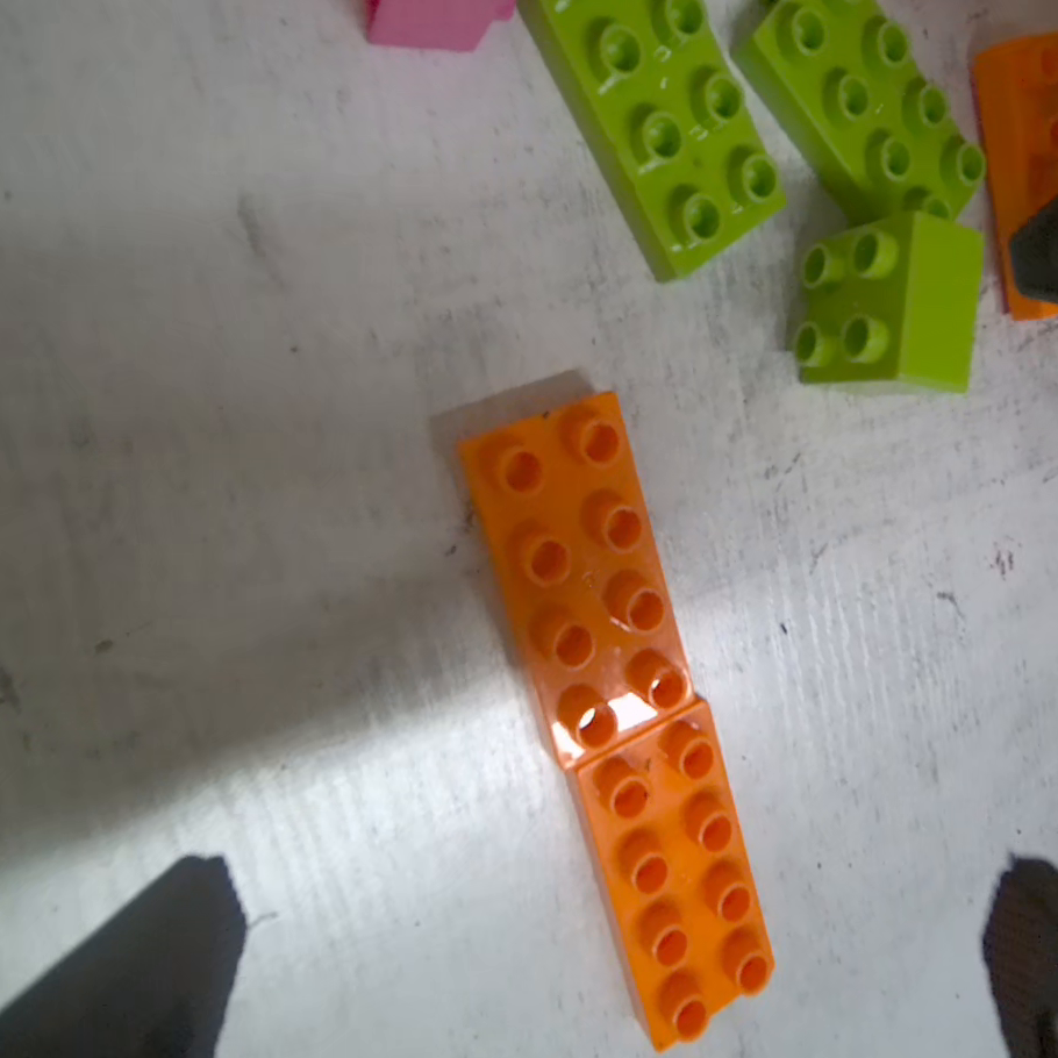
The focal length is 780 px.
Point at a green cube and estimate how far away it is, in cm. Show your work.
Position in the image: (893, 278)
Endpoints: (805, 292), (977, 310)
Span in pixels = sqrt((977 - 805)^2 + (310 - 292)^2) = 173 px
Physical span ≈ 3.5 cm
Distance from the camera = focal length * physical span / span in pixels = 780 * 3.5 / 173 = 15.8 cm
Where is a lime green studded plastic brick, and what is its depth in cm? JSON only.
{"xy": [831, 70], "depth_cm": 16.6}
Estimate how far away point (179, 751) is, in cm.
13.0
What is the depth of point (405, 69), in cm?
14.0
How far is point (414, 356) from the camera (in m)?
0.143
